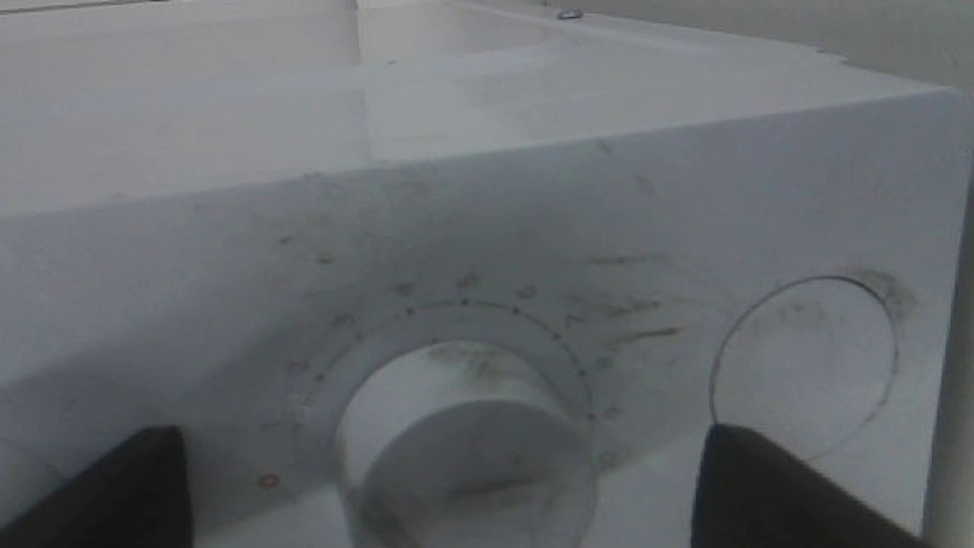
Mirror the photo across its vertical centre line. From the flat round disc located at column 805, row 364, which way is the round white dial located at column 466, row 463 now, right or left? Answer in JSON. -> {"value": "right"}
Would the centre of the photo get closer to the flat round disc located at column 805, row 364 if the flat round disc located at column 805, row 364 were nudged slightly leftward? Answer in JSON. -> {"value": "yes"}
